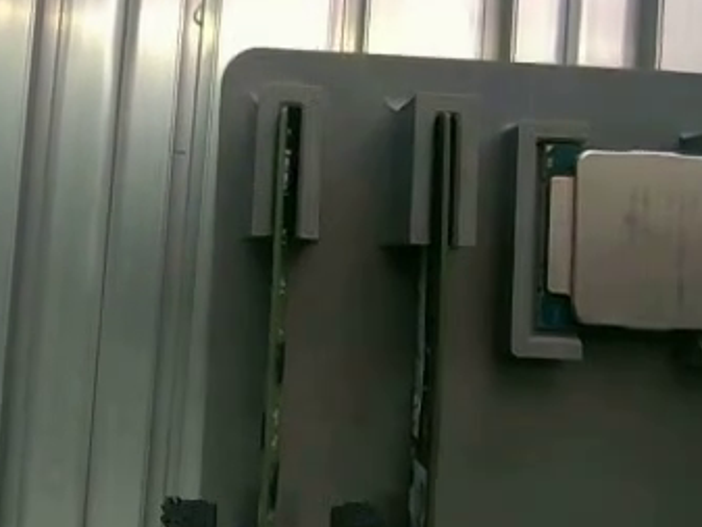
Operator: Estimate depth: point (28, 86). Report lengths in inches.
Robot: approximately 8.1 inches
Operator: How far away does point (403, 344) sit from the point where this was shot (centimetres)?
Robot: approximately 21.4 centimetres
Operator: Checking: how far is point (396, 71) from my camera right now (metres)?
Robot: approximately 0.215 metres
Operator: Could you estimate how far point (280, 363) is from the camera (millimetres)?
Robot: approximately 200 millimetres
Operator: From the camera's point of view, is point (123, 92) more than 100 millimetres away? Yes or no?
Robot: yes
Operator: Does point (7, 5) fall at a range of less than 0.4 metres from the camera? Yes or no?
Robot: yes
